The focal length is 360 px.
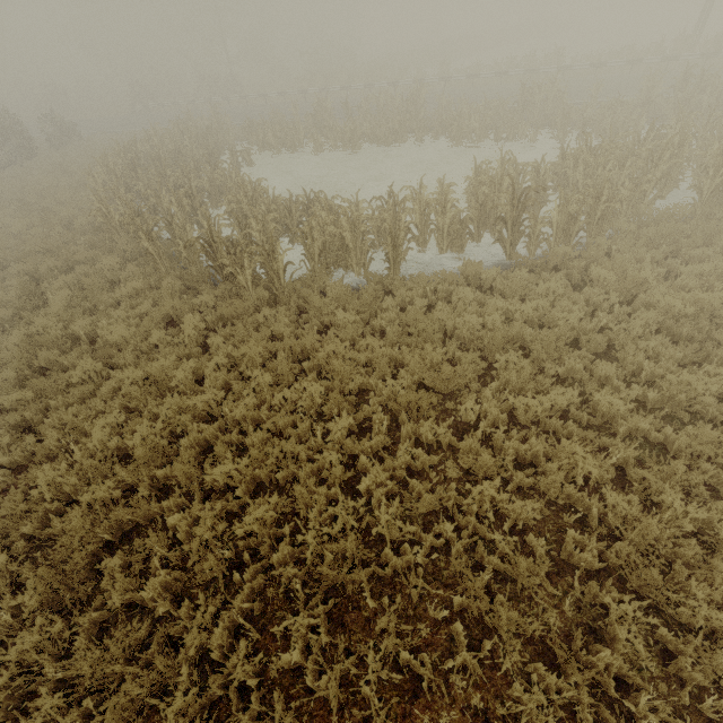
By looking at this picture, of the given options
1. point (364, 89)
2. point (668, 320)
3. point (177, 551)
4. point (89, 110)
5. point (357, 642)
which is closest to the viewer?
point (357, 642)

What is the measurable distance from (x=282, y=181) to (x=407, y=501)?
1809 centimetres

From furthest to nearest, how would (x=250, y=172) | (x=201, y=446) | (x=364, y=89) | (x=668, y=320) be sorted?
(x=364, y=89) → (x=250, y=172) → (x=668, y=320) → (x=201, y=446)

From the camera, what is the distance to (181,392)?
22.5 ft

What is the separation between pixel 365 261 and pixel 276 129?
1492 cm

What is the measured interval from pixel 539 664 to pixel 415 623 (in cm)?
126

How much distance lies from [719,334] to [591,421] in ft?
9.40

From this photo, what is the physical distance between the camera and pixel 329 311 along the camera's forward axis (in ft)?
26.5

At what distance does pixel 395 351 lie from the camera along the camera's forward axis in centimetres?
714

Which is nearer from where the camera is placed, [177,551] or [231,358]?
[177,551]

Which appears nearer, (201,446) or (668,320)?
(201,446)

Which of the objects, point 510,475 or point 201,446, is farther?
point 201,446

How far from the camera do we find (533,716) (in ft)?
10.8

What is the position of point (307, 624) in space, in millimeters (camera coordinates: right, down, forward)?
(-578, 2831, 3896)

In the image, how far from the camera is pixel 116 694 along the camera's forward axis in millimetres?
3598

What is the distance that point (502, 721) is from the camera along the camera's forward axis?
136 inches

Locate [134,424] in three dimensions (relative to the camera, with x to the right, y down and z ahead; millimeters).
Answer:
(-3870, 1071, 6176)

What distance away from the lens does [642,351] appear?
630cm

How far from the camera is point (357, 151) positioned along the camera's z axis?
19.2 meters

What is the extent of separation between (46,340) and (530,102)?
2217 centimetres
